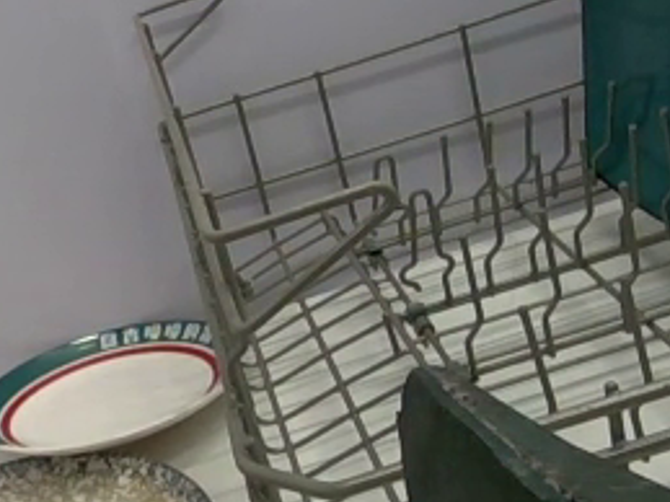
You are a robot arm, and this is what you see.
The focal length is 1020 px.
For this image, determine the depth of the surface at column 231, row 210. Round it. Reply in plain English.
The surface at column 231, row 210 appears at a camera distance of 77 centimeters.
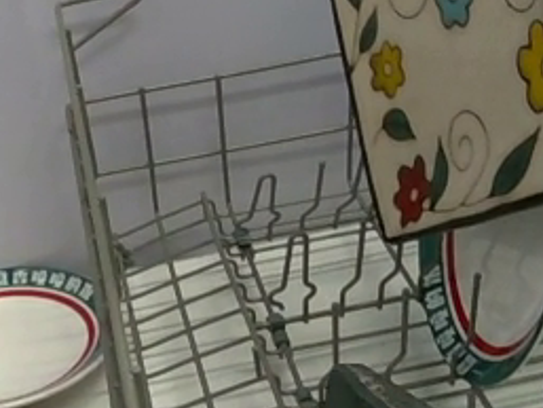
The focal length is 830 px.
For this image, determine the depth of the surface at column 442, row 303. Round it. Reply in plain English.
The surface at column 442, row 303 appears at a camera distance of 59 centimeters.
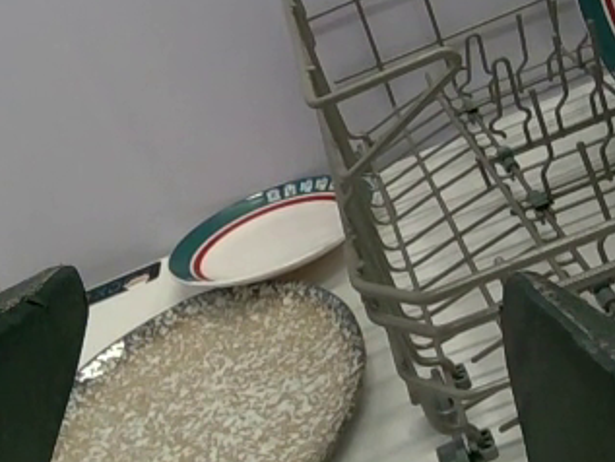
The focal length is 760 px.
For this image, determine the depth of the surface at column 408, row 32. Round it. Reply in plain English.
The surface at column 408, row 32 appears at a camera distance of 72 centimeters.
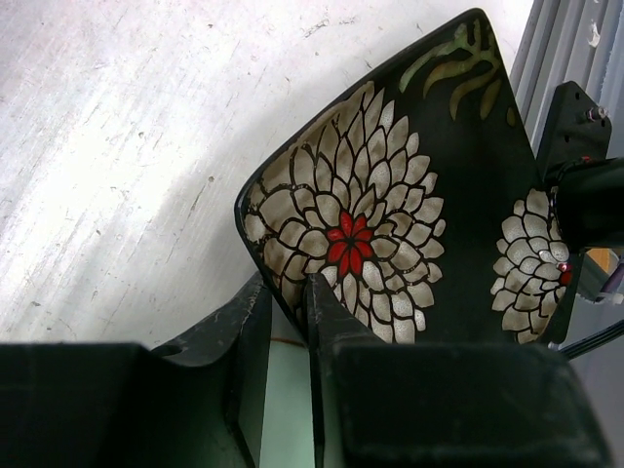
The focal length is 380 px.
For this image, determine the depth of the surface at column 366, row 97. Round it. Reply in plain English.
The surface at column 366, row 97 appears at a camera distance of 17 centimeters.
